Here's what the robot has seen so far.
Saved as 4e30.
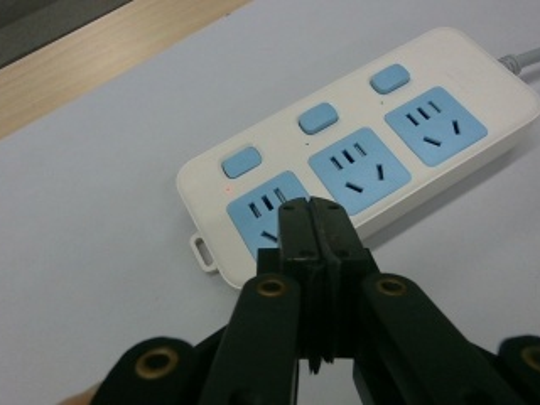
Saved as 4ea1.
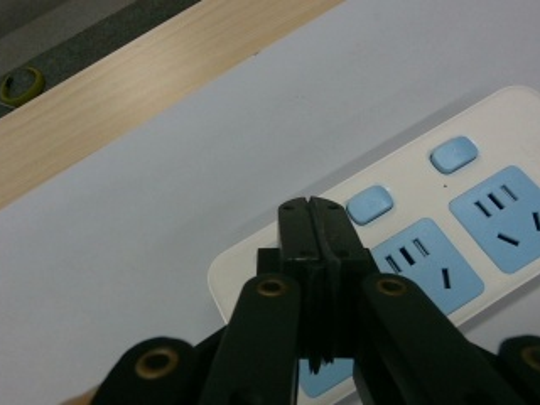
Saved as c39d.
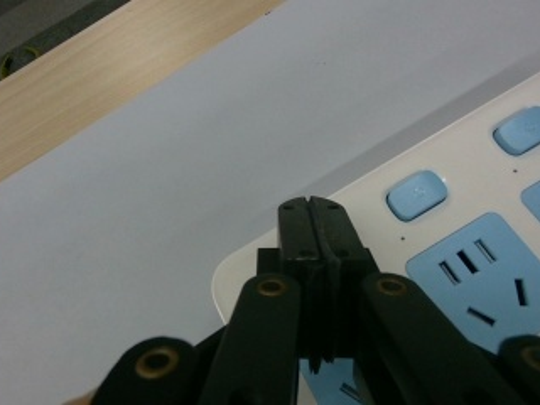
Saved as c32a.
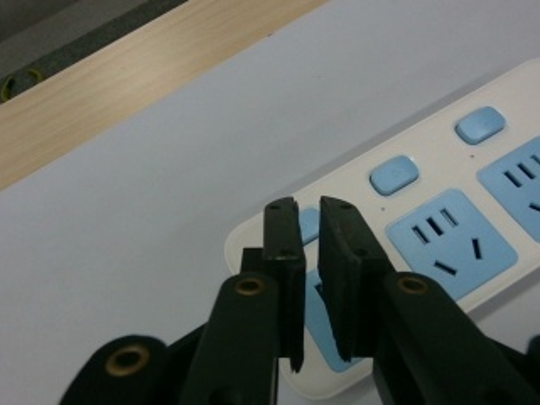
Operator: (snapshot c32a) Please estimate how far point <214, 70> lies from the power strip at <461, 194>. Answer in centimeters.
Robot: about 15.9 cm
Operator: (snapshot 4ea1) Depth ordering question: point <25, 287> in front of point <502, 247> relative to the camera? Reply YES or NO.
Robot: NO
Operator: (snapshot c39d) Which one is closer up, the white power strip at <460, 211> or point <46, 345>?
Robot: the white power strip at <460, 211>
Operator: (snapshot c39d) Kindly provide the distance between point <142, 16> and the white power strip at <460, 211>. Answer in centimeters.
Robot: about 23.6 cm
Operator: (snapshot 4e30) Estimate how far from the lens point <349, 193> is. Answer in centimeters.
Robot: about 15.7 cm
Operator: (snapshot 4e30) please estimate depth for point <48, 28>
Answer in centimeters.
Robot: about 140.4 cm
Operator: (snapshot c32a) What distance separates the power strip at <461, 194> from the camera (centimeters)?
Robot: about 13.6 cm
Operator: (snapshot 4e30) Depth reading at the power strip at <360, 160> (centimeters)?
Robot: about 16.2 cm
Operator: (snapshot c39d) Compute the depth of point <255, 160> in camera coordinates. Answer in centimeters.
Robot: about 16.8 cm
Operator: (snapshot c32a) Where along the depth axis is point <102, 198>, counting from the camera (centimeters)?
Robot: about 20.0 cm
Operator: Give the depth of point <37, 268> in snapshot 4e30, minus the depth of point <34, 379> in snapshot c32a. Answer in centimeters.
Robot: 3.0 cm
